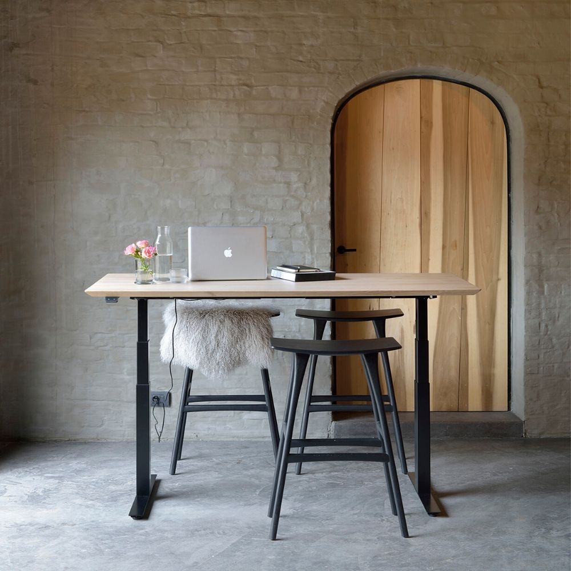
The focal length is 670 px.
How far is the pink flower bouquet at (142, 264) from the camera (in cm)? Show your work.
Opposite edges: (140, 240), (140, 284)
Real size ≈ 19.1 cm
Size in pixels = 284 − 240 = 44 px
Depth = focal length × real size ÷ size in pixels = 670 × 19.1 ÷ 44 = 290.8 cm
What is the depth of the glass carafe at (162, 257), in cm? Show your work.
Opposite edges: (165, 226), (161, 282)
Real size ≈ 25.2 cm
Size in pixels = √((165 − 161)² + (282 − 226)²) = 56 px
Depth = focal length × real size ÷ size in pixels = 670 × 25.2 ÷ 56 = 301.5 cm
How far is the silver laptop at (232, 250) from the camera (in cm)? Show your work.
Opposite edges: (188, 254), (267, 254)
Real size ≈ 34.6 cm
Size in pixels = 267 − 188 = 79 px
Depth = focal length × real size ÷ size in pixels = 670 × 34.6 ÷ 79 = 293.4 cm
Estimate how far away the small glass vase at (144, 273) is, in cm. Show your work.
Opposite edges: (143, 259), (143, 284)
Real size ≈ 10.7 cm
Size in pixels = 284 − 259 = 25 px
Depth = focal length × real size ÷ size in pixels = 670 × 10.7 ÷ 25 = 286.8 cm
